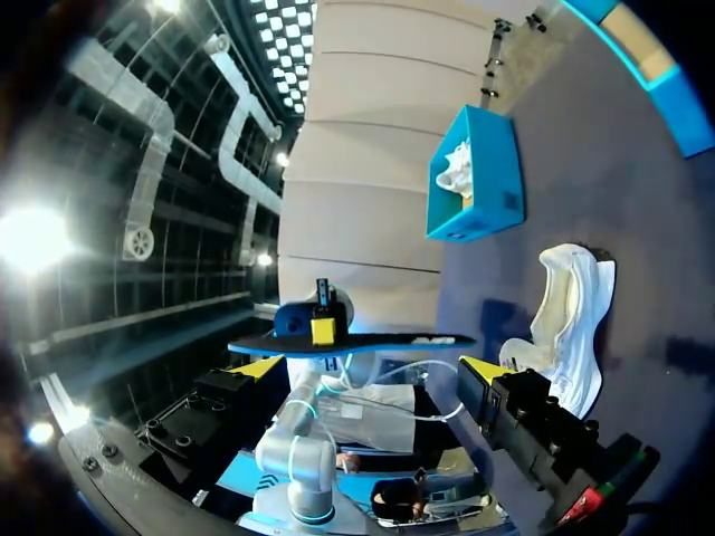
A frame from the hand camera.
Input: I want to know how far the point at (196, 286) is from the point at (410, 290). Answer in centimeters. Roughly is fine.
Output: approx. 447 cm
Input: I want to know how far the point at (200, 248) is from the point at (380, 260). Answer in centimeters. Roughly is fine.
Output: approx. 414 cm
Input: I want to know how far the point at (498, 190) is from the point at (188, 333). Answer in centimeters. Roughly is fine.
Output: approx. 536 cm
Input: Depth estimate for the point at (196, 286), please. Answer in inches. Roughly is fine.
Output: approx. 155 in
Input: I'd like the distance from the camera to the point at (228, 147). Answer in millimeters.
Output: approx. 3802 mm
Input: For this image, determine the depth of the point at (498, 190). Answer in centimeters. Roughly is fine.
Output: approx. 44 cm
